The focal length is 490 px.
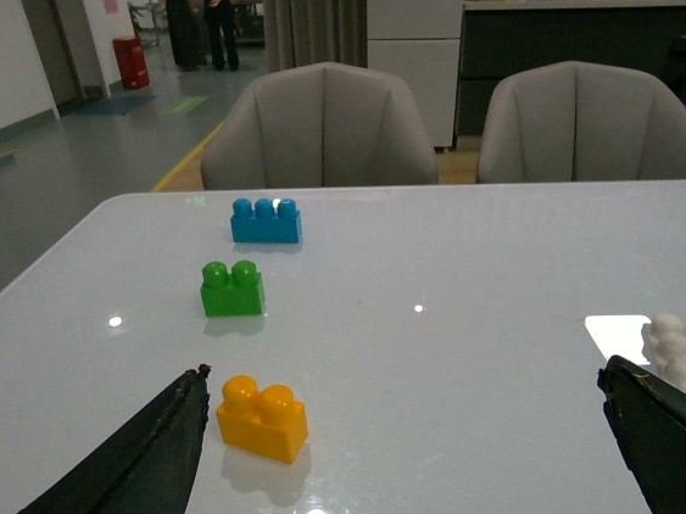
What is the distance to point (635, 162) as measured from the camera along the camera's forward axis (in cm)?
100.7

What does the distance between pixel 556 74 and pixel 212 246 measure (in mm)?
813

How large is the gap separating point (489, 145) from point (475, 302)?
1.687 feet

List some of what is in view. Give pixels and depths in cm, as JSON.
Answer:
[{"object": "yellow block", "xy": [261, 418], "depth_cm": 36.9}]

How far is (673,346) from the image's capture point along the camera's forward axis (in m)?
0.43

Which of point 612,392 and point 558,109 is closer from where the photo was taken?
point 612,392

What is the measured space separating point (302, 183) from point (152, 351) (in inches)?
25.12

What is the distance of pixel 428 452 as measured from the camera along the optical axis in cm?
38.2

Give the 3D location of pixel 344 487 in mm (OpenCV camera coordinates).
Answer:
(1, 171, 357)

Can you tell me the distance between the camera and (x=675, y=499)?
0.08 m

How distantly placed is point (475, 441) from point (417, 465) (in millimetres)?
54

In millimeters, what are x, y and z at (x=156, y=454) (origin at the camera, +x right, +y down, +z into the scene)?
(-30, 32, 78)

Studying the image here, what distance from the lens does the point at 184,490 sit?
8.9 centimetres

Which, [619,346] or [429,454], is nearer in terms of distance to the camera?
[429,454]

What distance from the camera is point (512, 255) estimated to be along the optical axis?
65.9 centimetres

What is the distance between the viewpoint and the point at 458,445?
38.7 centimetres

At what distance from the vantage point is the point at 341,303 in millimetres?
567

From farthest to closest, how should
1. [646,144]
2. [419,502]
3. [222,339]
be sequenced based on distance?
[646,144]
[222,339]
[419,502]
